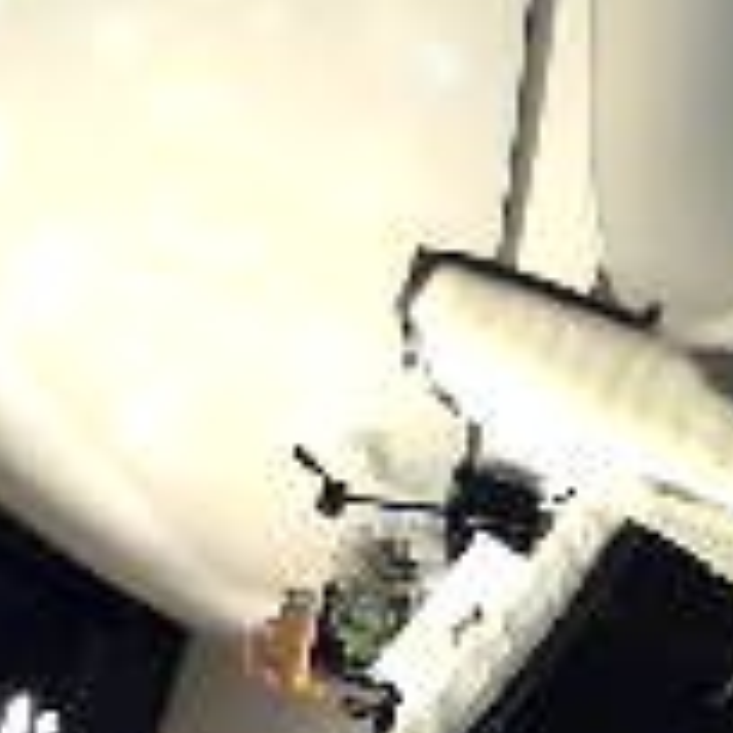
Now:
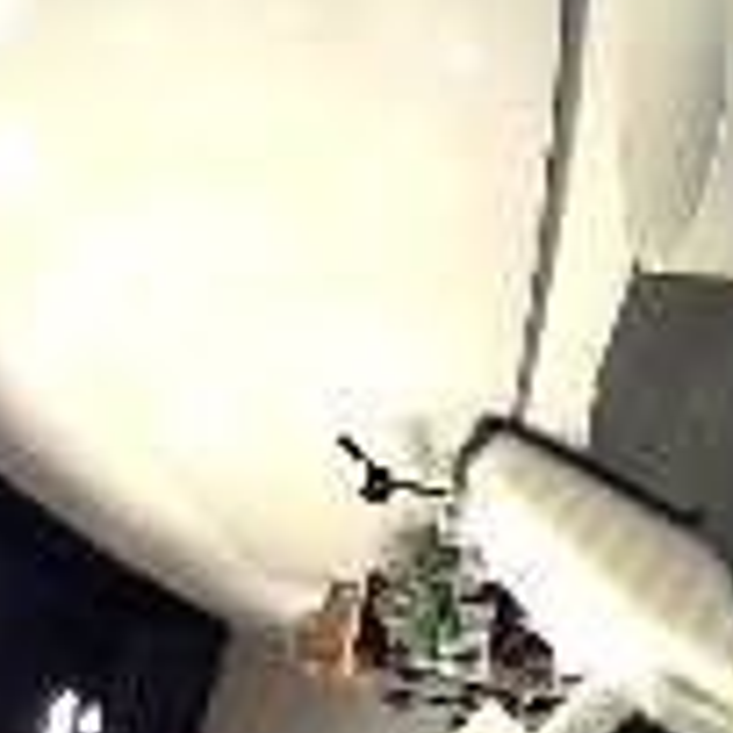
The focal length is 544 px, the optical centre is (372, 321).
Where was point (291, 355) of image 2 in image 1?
[252, 362]
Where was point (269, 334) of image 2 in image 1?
[231, 340]
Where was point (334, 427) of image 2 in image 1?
[292, 432]
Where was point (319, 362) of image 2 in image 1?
[281, 371]
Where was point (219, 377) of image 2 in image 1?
[179, 381]
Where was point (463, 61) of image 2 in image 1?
[434, 73]
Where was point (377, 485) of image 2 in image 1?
[333, 497]
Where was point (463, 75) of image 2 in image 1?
[434, 87]
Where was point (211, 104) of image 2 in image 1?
[180, 104]
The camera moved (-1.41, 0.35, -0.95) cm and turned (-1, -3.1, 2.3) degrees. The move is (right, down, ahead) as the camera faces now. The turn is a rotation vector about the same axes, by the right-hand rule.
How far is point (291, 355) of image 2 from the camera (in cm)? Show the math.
In image 1: (252, 362)
Lens distortion: small
Without the rotation = (252, 362) rotated by (1, 3.1, -2.3) degrees = (284, 356)
Disparity in x = 284 - 291 = -7 px, too small to triangulate
Depth by eye ≈ 118.3 cm
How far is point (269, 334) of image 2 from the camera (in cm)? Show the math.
In image 1: (231, 340)
Lens distortion: small
Without the rotation = (231, 340) rotated by (1, 3.1, -2.3) degrees = (263, 335)
Disparity in x = 263 - 269 = -6 px, too small to triangulate
Depth by eye ≈ 114.3 cm
